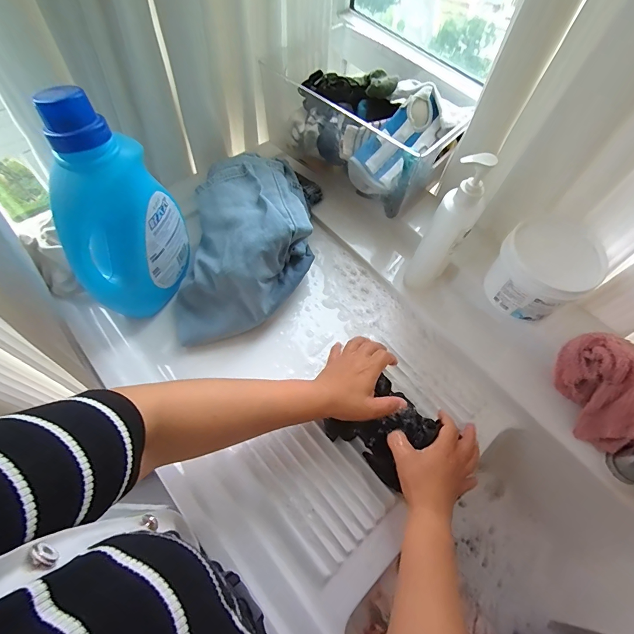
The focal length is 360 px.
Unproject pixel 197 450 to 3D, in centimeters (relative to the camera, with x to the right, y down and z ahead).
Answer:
(-12.5, 13.9, 37.8)

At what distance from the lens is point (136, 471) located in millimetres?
312

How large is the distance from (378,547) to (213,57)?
29.42 inches

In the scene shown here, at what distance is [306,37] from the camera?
685 millimetres

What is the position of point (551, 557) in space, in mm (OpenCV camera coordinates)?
(388, 397, 596)

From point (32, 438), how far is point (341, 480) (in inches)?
13.52

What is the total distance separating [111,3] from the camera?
0.43 metres

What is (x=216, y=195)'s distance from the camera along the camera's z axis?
608 mm

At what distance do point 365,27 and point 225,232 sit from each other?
0.65 meters

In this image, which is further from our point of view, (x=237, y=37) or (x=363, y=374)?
(x=237, y=37)

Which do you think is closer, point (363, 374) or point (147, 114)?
point (363, 374)

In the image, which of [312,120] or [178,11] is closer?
[178,11]

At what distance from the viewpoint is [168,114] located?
599 mm

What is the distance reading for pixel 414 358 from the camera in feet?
1.87

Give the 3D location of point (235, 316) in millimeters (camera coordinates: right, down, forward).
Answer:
(-121, 0, 538)

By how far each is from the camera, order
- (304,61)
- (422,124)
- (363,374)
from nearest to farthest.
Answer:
(363,374), (422,124), (304,61)

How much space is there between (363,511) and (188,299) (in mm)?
382

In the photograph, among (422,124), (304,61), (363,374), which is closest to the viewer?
(363,374)

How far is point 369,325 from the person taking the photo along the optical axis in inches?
23.36

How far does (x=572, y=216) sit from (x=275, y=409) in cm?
49.4

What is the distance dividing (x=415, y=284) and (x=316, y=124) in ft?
1.10

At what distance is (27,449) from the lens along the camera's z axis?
24.5 cm

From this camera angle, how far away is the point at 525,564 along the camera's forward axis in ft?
1.92
